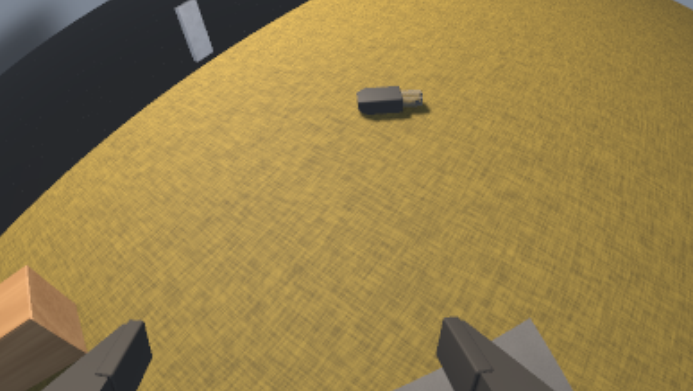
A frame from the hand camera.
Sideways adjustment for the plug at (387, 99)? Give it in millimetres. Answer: right by 66
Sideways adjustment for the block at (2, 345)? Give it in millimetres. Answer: left by 146
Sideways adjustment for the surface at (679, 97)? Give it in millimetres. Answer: right by 376
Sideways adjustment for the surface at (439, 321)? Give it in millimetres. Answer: right by 69
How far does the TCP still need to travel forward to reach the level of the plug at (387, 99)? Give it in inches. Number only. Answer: 6.6
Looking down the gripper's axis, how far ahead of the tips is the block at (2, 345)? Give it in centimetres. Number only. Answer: 2.3
